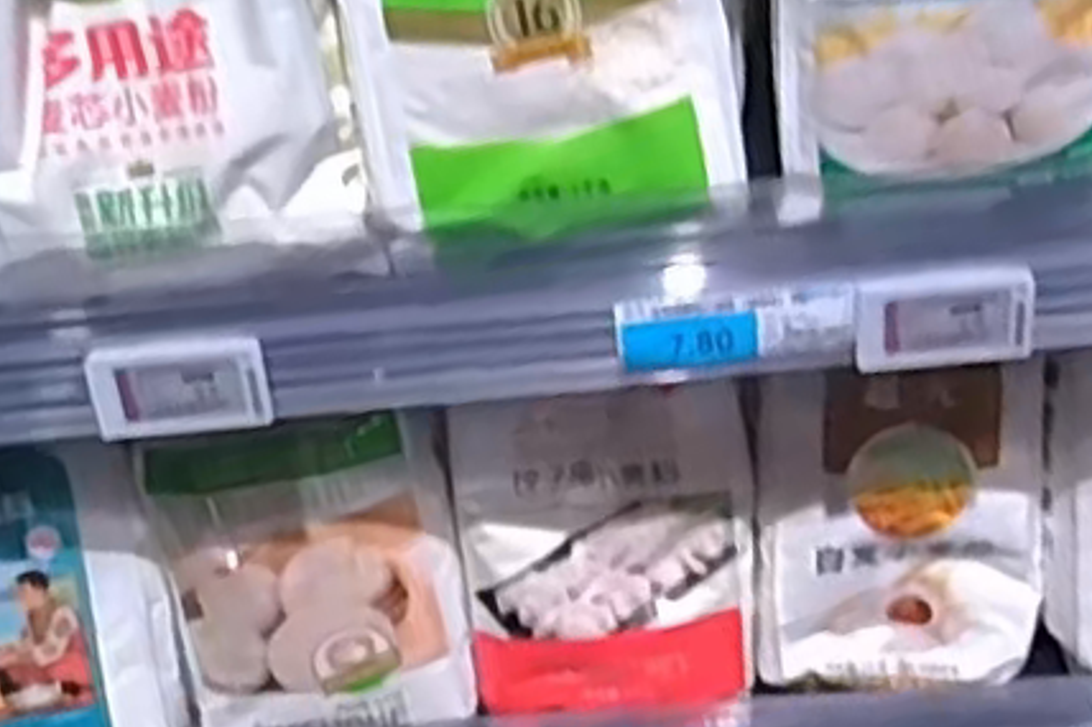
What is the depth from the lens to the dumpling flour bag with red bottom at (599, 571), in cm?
73.0
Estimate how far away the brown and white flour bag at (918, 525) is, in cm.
74.0
